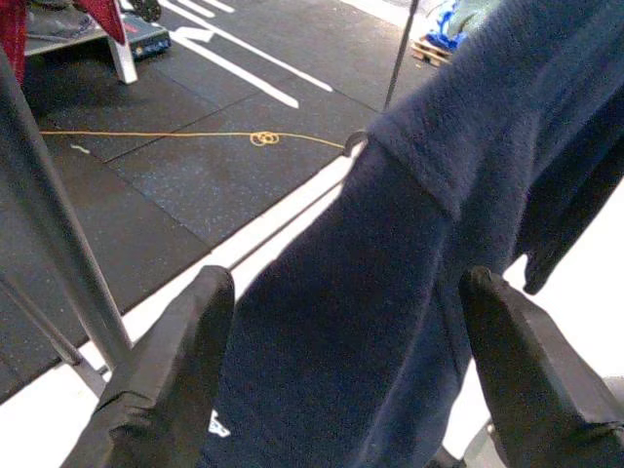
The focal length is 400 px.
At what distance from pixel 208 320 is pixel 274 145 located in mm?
1157

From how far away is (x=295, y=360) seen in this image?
0.105 meters

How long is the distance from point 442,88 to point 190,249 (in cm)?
91.9

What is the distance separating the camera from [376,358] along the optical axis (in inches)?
3.94

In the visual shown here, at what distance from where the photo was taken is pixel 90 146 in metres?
1.069

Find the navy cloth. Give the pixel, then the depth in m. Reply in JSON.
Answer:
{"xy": [391, 292], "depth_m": 0.100}

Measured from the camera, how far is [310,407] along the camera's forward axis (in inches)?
4.44

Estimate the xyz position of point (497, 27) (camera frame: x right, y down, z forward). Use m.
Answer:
(0.039, -0.044, 0.083)

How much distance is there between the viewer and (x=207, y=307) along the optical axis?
8.3 cm

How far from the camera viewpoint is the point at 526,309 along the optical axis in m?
0.082

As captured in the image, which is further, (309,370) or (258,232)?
(258,232)

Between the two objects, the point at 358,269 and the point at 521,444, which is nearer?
the point at 521,444

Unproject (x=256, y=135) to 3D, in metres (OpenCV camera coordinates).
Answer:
(-0.181, -0.310, 1.214)

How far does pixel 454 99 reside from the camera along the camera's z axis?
85mm

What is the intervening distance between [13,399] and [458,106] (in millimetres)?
914

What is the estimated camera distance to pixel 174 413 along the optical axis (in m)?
0.066

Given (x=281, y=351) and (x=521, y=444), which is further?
(x=281, y=351)

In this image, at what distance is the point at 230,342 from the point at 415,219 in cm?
5.8
